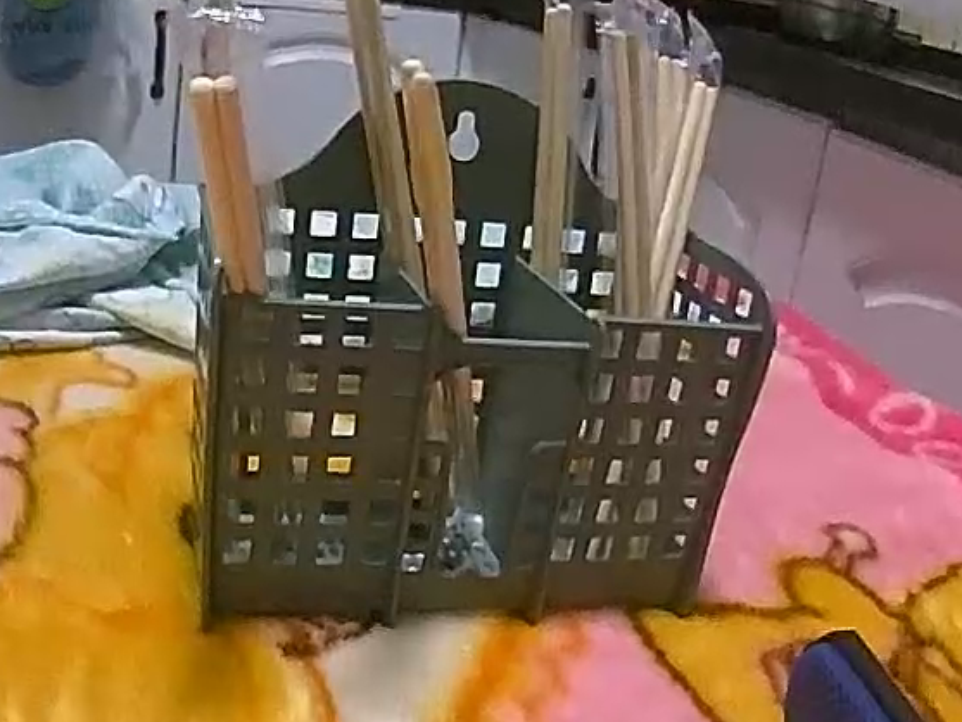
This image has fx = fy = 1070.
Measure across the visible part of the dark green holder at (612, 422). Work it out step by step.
Actual span ≈ 17.5 cm
Edges: (479, 83), (484, 610)
Span in the image = √((484 − 479)² + (610 − 83)²) = 527 px
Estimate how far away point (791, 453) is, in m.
0.479
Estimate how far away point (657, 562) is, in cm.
34.8
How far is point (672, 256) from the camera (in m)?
0.361
